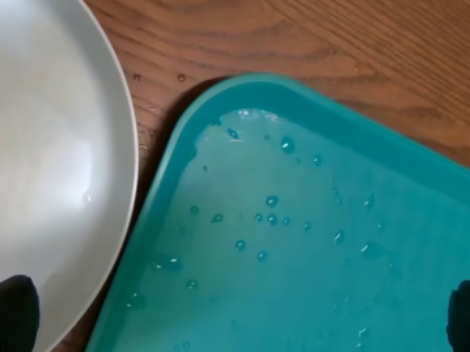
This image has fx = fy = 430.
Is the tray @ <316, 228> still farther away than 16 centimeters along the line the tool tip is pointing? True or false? false
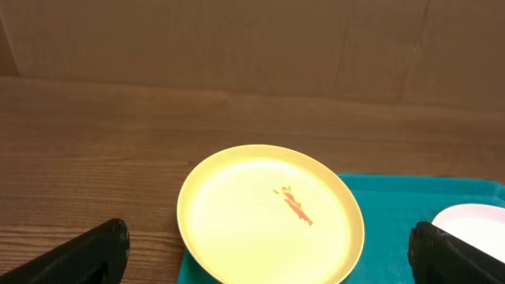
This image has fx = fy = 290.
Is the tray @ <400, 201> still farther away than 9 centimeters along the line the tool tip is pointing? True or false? true
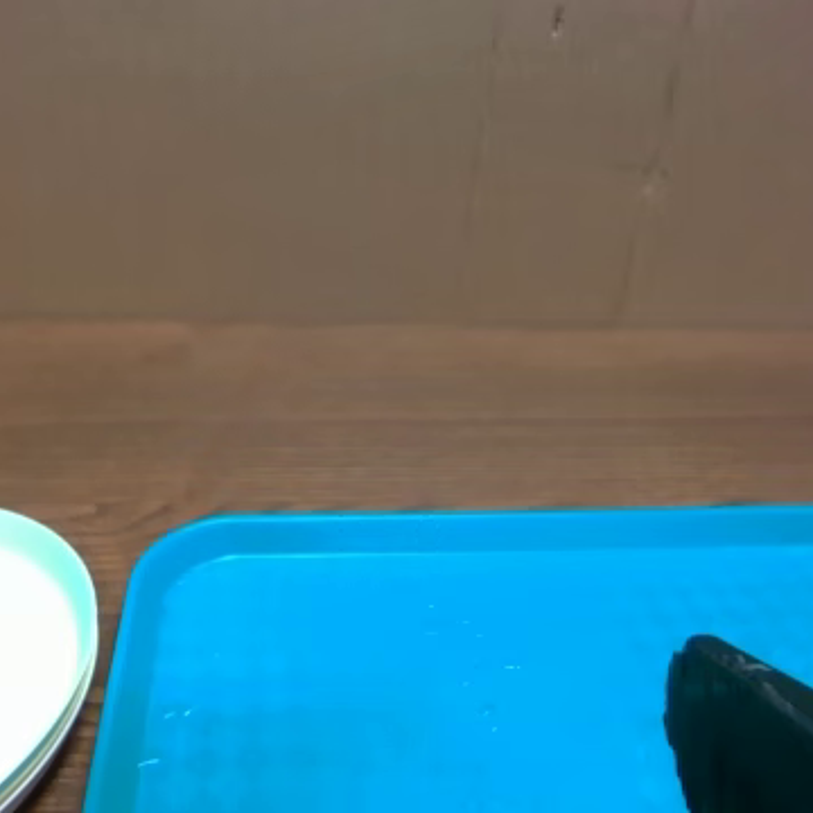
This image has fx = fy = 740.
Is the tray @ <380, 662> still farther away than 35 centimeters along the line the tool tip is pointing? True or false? false
